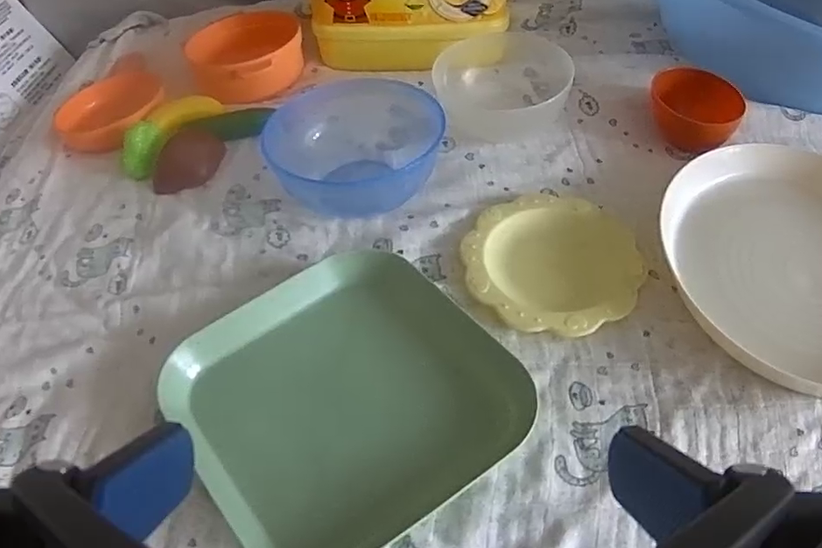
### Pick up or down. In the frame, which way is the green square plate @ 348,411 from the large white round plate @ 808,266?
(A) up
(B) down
B

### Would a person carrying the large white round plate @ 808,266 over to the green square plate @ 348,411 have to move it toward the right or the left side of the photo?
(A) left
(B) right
A

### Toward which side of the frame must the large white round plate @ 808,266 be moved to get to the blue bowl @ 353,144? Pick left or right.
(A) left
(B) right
A

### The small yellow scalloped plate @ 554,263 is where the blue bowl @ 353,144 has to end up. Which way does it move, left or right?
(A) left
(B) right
B

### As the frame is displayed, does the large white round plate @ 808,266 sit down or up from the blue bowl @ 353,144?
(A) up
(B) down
B

